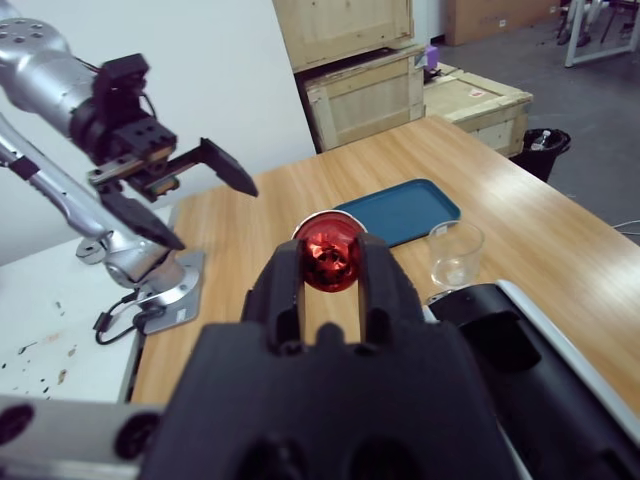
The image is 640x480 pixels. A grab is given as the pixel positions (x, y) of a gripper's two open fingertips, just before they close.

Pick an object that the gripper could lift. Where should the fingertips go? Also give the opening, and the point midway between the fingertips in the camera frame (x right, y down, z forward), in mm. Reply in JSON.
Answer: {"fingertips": [[424, 248], [487, 253]], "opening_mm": 90, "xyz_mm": [194, -5, 460]}

